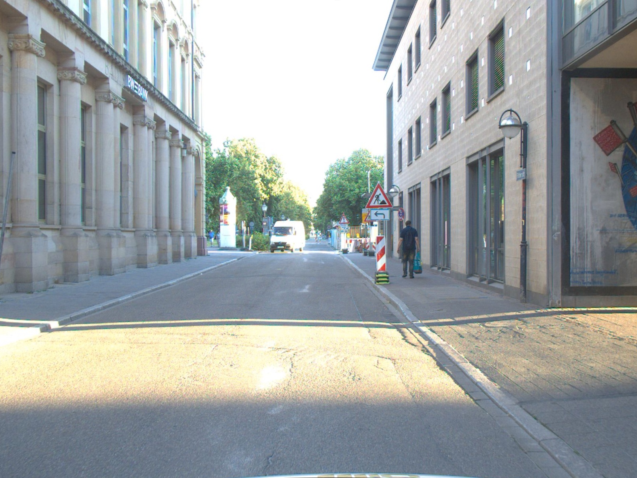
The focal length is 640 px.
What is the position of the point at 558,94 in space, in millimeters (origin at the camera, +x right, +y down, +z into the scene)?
(4417, -2538, 11703)

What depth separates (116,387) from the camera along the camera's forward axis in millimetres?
6630

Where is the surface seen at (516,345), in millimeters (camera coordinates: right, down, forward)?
(2649, 1364, 8555)

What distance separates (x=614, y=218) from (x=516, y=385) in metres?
6.50

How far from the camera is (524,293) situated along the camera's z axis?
12.8 meters

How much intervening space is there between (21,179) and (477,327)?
11486 mm

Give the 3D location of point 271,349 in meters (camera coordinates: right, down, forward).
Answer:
(-0.64, 1.44, 8.79)

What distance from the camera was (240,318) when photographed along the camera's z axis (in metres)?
11.9

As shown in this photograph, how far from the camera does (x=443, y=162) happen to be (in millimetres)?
21944

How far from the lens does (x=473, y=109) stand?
1827 cm

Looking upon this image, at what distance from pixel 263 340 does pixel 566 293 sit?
18.8ft

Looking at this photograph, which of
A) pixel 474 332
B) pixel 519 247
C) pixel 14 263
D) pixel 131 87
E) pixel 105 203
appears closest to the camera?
pixel 474 332

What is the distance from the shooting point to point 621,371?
672cm

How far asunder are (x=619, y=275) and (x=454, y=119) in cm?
951

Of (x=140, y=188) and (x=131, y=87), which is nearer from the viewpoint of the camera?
(x=131, y=87)

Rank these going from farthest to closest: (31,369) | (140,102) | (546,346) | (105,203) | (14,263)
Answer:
(140,102) > (105,203) > (14,263) > (546,346) > (31,369)

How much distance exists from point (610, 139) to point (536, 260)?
8.36 feet

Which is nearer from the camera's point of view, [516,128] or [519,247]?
[516,128]

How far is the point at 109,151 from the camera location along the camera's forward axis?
21.9 metres

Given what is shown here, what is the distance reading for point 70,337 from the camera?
1035 centimetres

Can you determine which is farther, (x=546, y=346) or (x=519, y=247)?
(x=519, y=247)

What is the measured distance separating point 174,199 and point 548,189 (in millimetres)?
23949

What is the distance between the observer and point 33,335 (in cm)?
1055
